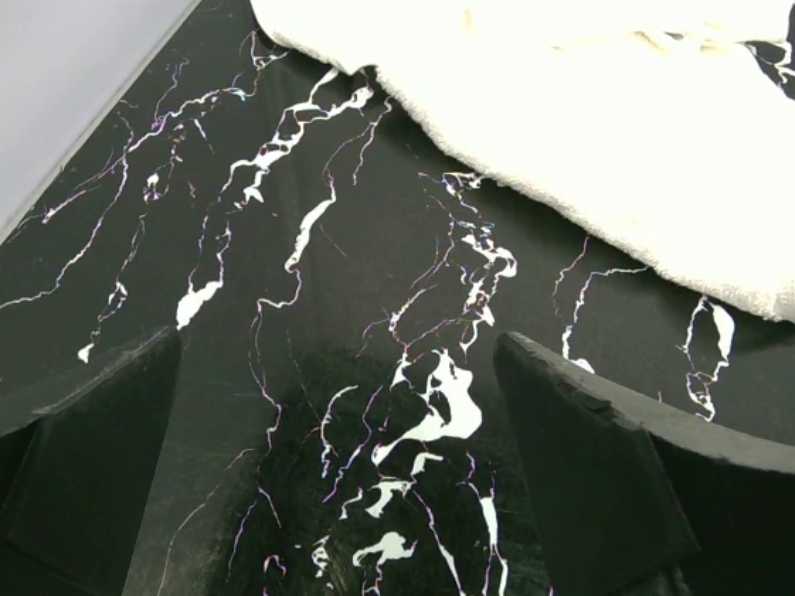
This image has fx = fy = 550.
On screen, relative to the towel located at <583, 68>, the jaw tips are lower.
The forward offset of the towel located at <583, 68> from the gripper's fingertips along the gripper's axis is 20.6cm.
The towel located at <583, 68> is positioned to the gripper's right.
